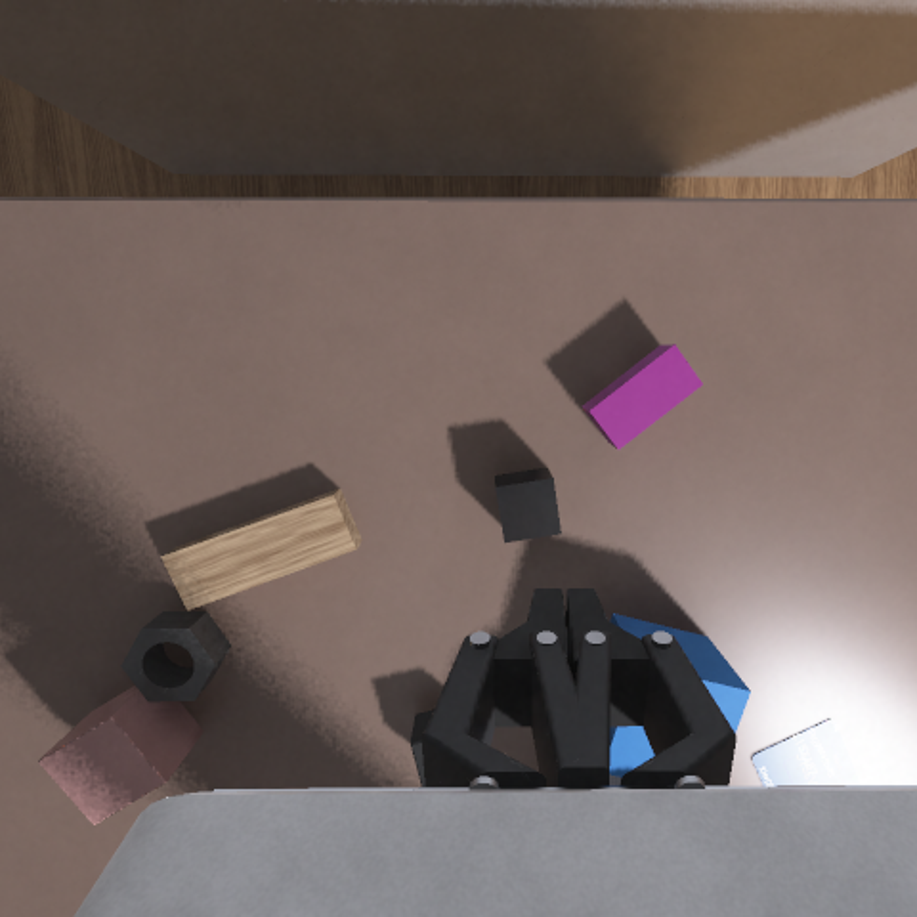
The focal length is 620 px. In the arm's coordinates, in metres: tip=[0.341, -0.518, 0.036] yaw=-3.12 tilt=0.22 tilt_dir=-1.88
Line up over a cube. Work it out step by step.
Cube: at (528, 505)
Where the gripper would land: (528, 502)
Offset right in the image ≈ -0.001 m
Offset up in the image ≈ -0.002 m
Image right, in the arm's axes = (cos(yaw), sin(yaw)) = (cos(-3.12), sin(-3.12)) = (-1.000, -0.022)
Image up, in the arm's axes = (-sin(yaw), cos(yaw)) = (0.022, -1.000)
Move = offset right * image right + offset up * image up = -0.001 * (-1.000, -0.022) + (-0.002) * (0.022, -1.000) = (0.001, 0.002) m
Target = tip + move = (0.341, -0.518) + (0.001, 0.002) = (0.342, -0.516) m
Distance to move = sqrt(0.001^2 + 0.002^2) = 0.002 m
Lined up to begin with (within 0.02 m)? 0.002 < 0.02, so yes
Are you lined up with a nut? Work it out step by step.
Nut: at (169, 675)
Where the gripper would land: (528, 502)
Offset right in the image ≈ -0.183 m
Offset up in the image ≈ -0.091 m
Image right, in the arm's axes = (cos(yaw), sin(yaw)) = (cos(-3.12), sin(-3.12)) = (-1.000, -0.022)
Image up, in the arm's axes = (-sin(yaw), cos(yaw)) = (0.022, -1.000)
Move = offset right * image right + offset up * image up = -0.183 * (-1.000, -0.022) + (-0.091) * (0.022, -1.000) = (0.181, 0.095) m
Target = tip + move = (0.341, -0.518) + (0.181, 0.095) = (0.522, -0.423) m
Distance to move = sqrt(0.181^2 + 0.095^2) = 0.204 m
Lined up (within 0.02 m)? 0.204 >= 0.02, so no
